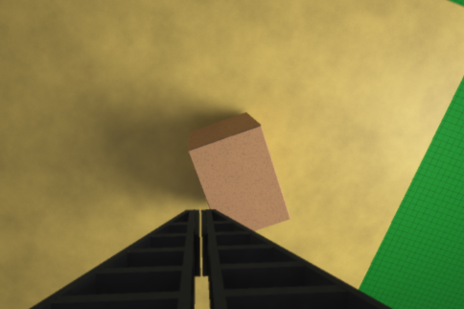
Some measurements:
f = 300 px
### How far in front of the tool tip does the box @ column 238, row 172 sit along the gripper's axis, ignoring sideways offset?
The box @ column 238, row 172: 118 millimeters.

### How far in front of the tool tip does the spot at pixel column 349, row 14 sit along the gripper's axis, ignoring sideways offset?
The spot at pixel column 349, row 14: 175 millimeters.

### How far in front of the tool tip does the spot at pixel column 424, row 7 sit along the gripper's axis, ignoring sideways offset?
The spot at pixel column 424, row 7: 175 millimeters.

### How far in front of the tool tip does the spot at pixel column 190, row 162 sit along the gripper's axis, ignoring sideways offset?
The spot at pixel column 190, row 162: 196 millimeters.

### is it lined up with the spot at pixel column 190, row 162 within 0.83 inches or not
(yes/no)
yes

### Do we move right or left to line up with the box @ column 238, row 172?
Right, that's it.

